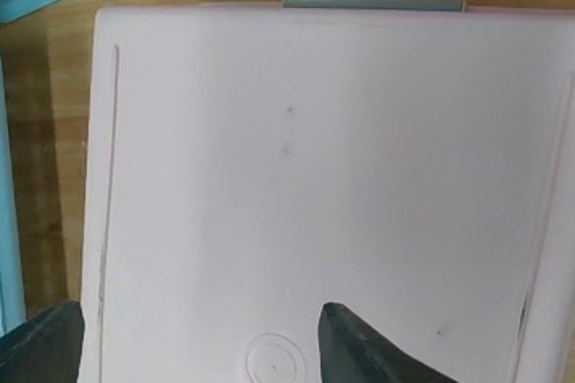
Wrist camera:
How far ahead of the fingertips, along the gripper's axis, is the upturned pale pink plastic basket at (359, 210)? About 67mm
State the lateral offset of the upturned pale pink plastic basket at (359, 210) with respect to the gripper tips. Right by 53mm
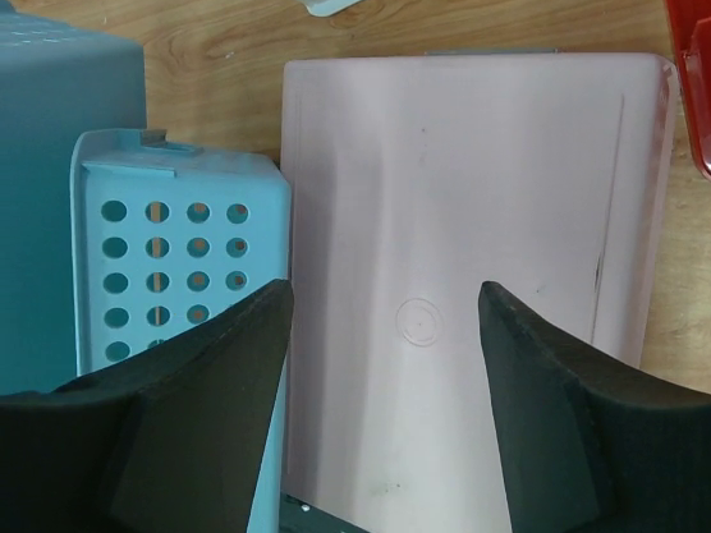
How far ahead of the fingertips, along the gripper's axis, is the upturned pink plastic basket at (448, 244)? About 69mm
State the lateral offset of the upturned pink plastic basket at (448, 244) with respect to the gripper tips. Right by 27mm
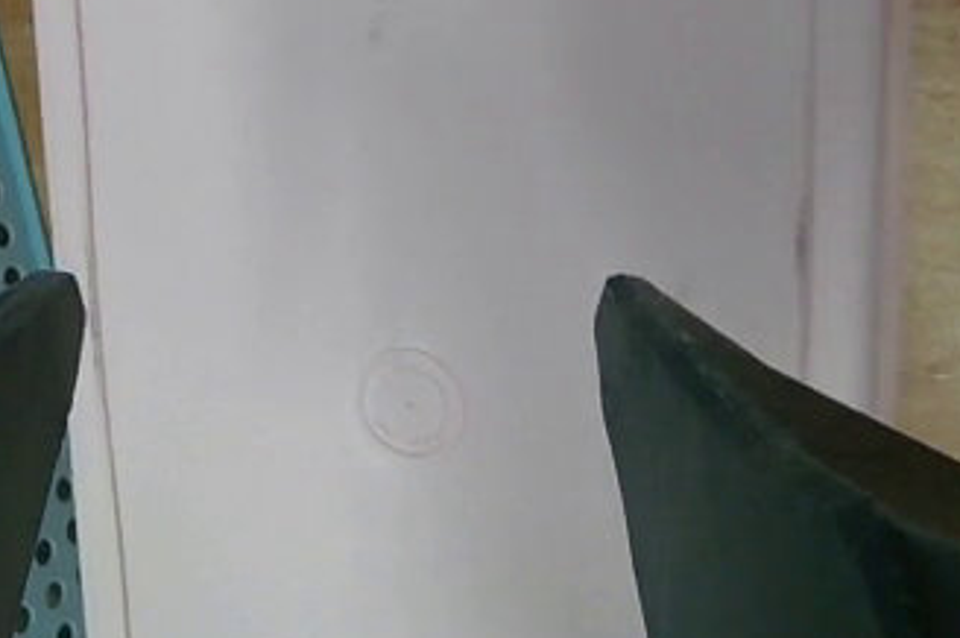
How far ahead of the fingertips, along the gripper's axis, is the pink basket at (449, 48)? About 90mm
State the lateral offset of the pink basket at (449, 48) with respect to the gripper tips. Right by 20mm
